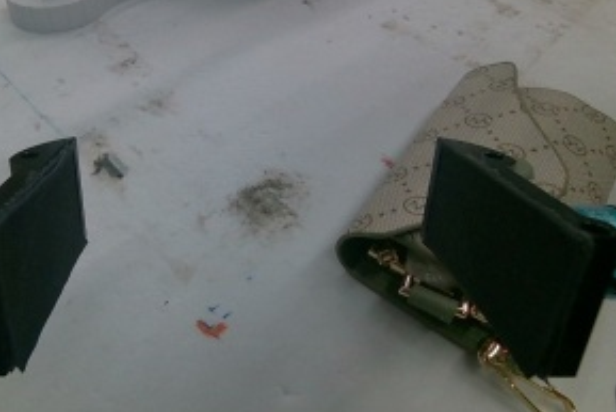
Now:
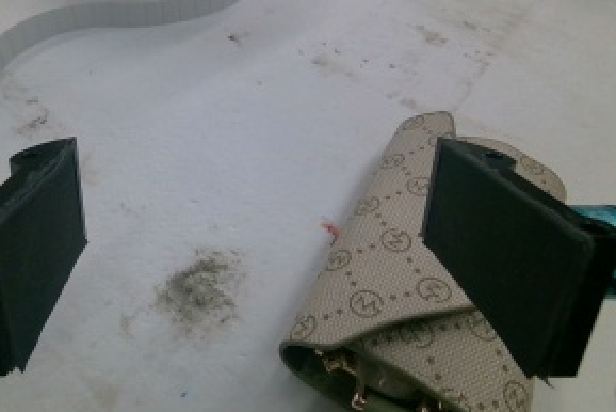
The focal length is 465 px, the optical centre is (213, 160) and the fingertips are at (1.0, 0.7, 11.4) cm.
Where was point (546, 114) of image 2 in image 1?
out of view
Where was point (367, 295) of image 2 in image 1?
[420, 200]
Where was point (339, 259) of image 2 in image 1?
[397, 174]
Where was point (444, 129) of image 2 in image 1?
[506, 75]
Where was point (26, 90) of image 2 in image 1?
[118, 37]
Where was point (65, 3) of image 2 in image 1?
out of view
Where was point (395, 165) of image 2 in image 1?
[455, 105]
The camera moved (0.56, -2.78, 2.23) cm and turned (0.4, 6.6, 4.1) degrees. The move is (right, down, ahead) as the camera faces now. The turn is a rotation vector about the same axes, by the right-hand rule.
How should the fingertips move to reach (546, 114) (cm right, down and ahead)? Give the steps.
Same point in image 1: out of view, so can't triangulate
Estimated depth: about 22.5 cm
Right of the camera: about 16.3 cm
Down from the camera: about -2.3 cm
From the fingertips = (right, down, depth) - fingertips = (16.3, -2.3, 22.5) - (1.0, 0.7, 11.4) = (15.3, -3.0, 11.1) cm
Would the fingertips close on that exact spot? no
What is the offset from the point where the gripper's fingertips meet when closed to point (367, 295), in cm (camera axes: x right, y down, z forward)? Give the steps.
Same point in image 1: (420, 200)
Lens distortion: small
Corrected for the turn = (420, 200) rotated by (-0.4, -6.6, -4.1) degrees = (361, 189)
Shift in y = 189 - 295 = -106 px
Pixels from centre = 189 - 160 = 29 px
Depth = (focal length * move down - pixels from centre * move ahead) / shift = (465 * (-2.78) - 29 * 2.23) / (-106) = (-1292.7 - 64.67) / (-106) = -1357.37 / (-106) = 12.8 cm
Right of the camera = (x - centre x) * depth / focal length = (367 - 213) * 12.8 / 465 = 4.2 cm
Down from the camera = (y - centre y) * depth / focal length = (295 - 160) * 12.8 / 465 = 3.7 cm
From the fingertips = (right, down, depth) - fingertips = (4.2, 3.7, 12.8) - (1.0, 0.7, 11.4) = (3.2, 3.0, 1.4) cm
Would the fingertips close on that exact spot? no
